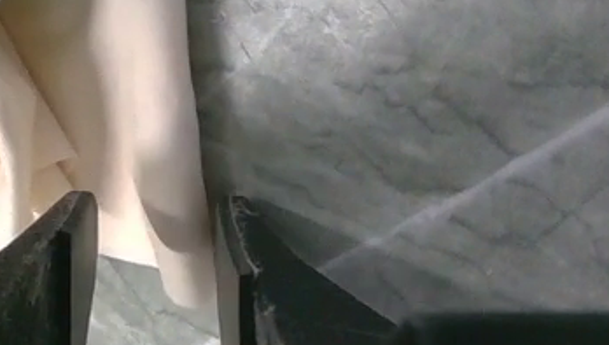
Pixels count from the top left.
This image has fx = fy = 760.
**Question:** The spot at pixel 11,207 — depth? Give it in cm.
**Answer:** Estimated at 15.4 cm.

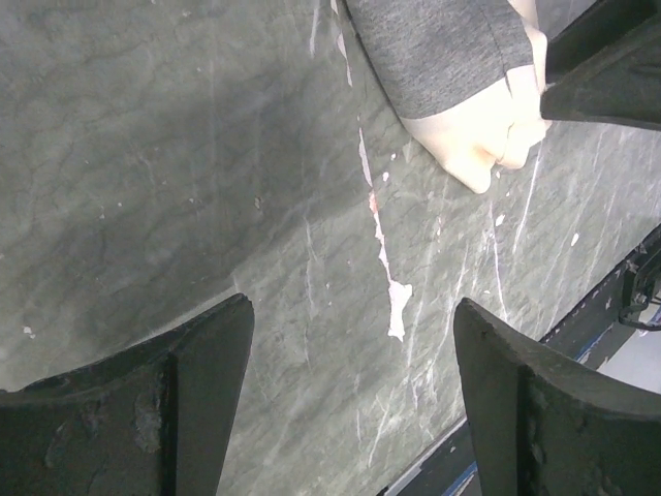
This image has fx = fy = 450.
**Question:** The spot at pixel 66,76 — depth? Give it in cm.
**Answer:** Estimated at 11.8 cm.

